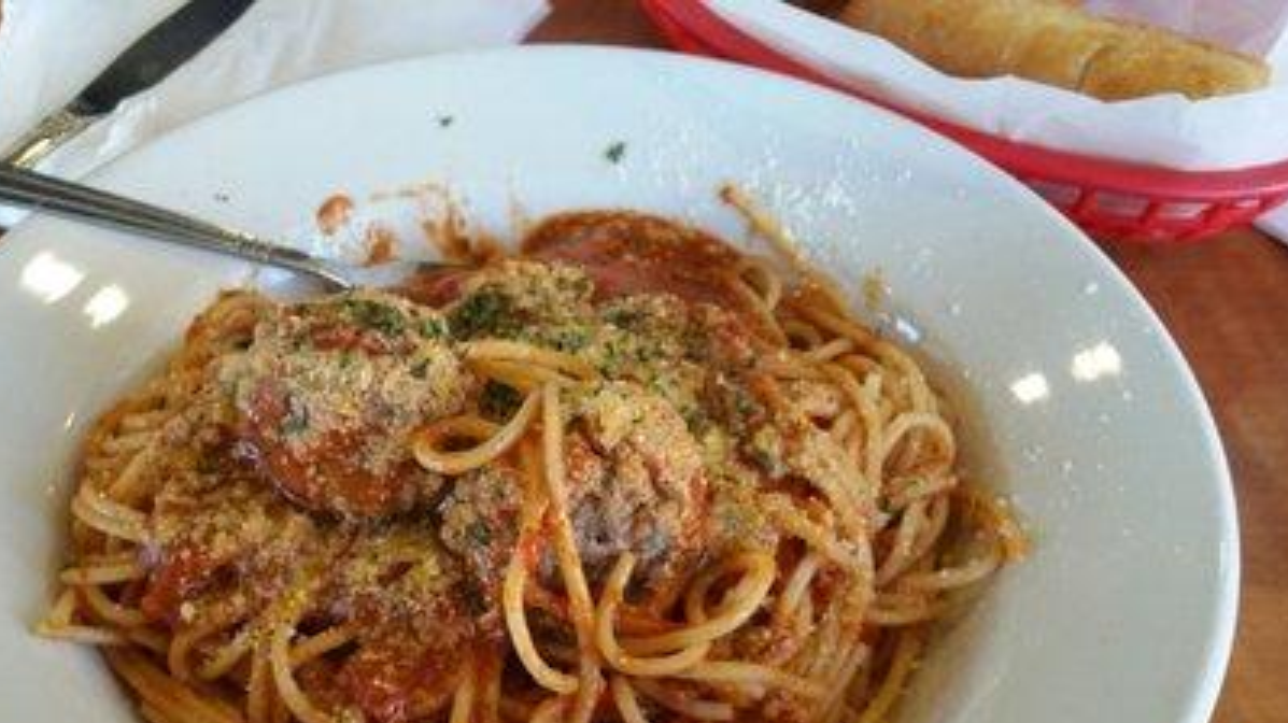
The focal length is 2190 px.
<question>how long the meatball near (602, 495) is? Use a full sentence.</question>
<answer>Taking its longest dimension, the meatball near (602, 495) measures about 5.3 cm.</answer>
<question>Checking: how far is the spaghetti from my camera right now? Use a full sentence.</question>
<answer>From the look of it, the spaghetti is 42.8 cm from the camera.</answer>
<question>Depth of the meatball near (602, 495) from the viewer? Use a full sentence.</question>
<answer>The scene depth at the meatball near (602, 495) is 42.9 cm.</answer>
